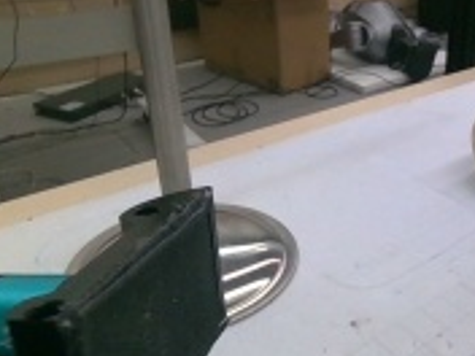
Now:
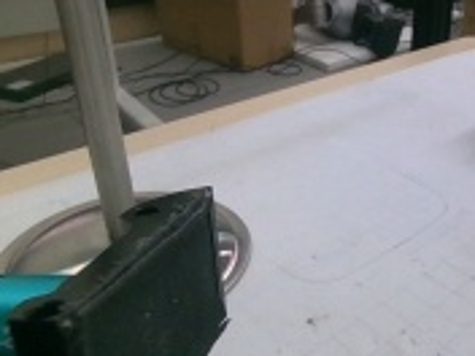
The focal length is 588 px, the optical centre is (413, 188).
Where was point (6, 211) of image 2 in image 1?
[77, 219]
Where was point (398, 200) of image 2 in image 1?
[434, 215]
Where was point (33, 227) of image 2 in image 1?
[102, 234]
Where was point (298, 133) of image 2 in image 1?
[340, 151]
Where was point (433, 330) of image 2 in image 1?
[467, 334]
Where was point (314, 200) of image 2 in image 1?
[356, 214]
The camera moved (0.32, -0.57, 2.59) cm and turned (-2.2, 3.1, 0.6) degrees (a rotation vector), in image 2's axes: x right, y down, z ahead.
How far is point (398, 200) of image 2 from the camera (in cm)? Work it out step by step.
In image 1: (434, 215)
Lens distortion: small
With the camera's turn undone = (434, 215) rotated by (2.2, -3.1, -0.6) degrees = (402, 192)
Disparity in y = 192 - 200 = -8 px, too small to triangulate
Depth: about 45.1 cm
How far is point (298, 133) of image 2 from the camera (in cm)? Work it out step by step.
In image 1: (340, 151)
Lens distortion: small
With the camera's turn undone = (340, 151) rotated by (2.2, -3.1, -0.6) degrees = (307, 129)
Disparity in x = 307 - 298 = 9 px, too small to triangulate
Depth: about 53.3 cm
